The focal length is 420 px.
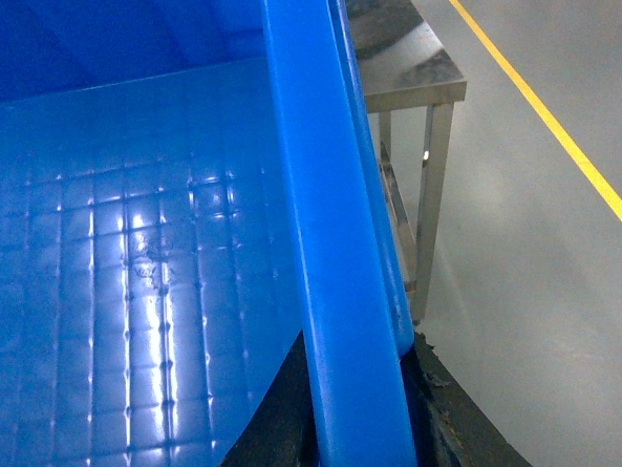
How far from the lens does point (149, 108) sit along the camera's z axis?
28.2 cm

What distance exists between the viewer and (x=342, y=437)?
63 millimetres

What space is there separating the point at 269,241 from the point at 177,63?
5.36 inches

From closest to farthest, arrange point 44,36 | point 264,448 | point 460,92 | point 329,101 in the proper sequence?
point 264,448 < point 329,101 < point 44,36 < point 460,92

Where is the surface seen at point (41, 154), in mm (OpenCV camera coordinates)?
(-178, -52, 280)

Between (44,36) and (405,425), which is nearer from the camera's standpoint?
(405,425)

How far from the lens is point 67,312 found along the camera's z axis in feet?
0.807

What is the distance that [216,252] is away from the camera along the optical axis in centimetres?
25.0

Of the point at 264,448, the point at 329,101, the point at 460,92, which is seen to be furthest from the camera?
the point at 460,92

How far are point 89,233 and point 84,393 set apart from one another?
3.71 inches

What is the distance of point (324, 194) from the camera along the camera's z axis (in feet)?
0.255

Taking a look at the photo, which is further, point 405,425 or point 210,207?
point 210,207

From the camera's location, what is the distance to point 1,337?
0.803 feet

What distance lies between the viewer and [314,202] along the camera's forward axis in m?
0.077

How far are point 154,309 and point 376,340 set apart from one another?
0.661ft

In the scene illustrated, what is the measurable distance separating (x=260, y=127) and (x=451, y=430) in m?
0.232

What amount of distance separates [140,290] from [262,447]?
0.673 ft

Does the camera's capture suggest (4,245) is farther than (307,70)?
Yes

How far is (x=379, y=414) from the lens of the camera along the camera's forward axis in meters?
0.065

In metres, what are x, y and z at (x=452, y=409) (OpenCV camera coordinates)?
(0.025, 0.031, 0.072)

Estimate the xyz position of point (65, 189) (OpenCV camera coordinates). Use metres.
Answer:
(-0.158, -0.028, 0.271)

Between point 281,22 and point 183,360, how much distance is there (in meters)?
0.193

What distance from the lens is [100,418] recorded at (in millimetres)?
225
